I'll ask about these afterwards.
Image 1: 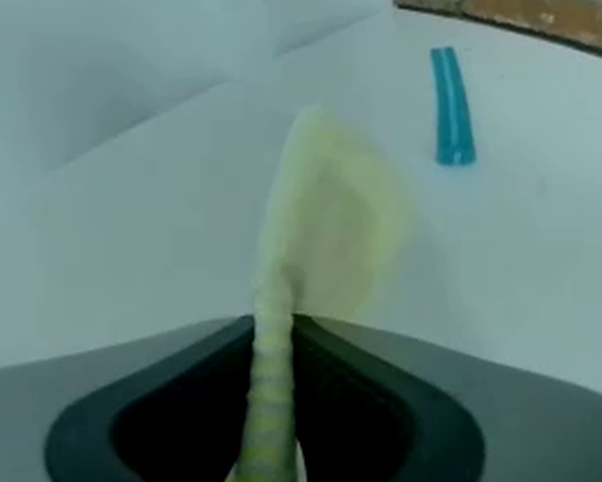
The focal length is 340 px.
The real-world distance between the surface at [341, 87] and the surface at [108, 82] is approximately 24.2 centimetres.
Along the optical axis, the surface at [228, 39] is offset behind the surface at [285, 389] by 22.1 centimetres.
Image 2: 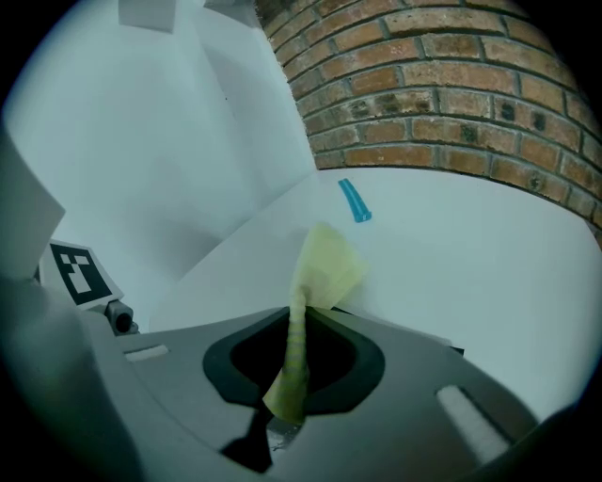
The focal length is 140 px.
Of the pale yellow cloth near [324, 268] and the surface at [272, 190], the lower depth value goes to the pale yellow cloth near [324, 268].
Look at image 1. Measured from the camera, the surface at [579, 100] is 20.8 centimetres away.
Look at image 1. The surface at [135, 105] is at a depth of 32.6 centimetres.
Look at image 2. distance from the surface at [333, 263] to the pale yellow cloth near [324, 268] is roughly 1.0 centimetres
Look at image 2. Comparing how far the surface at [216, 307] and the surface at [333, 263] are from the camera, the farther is the surface at [216, 307].
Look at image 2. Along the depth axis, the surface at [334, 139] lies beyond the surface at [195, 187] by 8.6 centimetres.
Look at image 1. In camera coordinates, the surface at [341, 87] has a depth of 28.0 centimetres.
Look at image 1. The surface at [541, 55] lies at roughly 25.5 centimetres from the camera.
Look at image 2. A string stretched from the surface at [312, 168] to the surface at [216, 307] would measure 45.9 centimetres.
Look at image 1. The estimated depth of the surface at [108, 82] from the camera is 29.5 centimetres.
